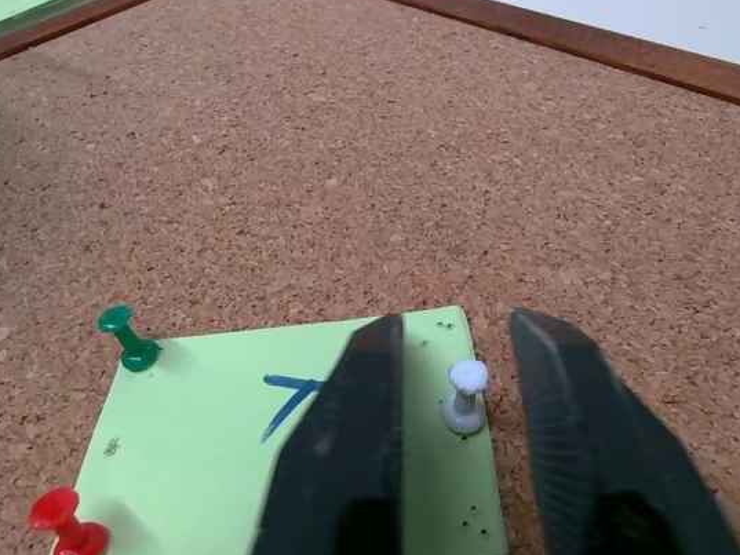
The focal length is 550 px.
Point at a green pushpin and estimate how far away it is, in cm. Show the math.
Position in the image: (128, 339)
Edges: (106, 310), (149, 366)
Size in the image = sqrt((149 - 106)**2 + (366 - 310)**2) = 71 px
Real size ~ 1.4 cm
Depth = focal length * real size / size in the image = 550 * 1.4 / 71 = 10.8 cm
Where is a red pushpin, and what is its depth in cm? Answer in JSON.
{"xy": [66, 528], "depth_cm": 8.2}
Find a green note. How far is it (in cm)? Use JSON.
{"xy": [199, 473], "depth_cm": 9.5}
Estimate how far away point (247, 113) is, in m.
0.176
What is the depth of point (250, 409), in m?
0.103
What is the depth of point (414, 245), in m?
0.128
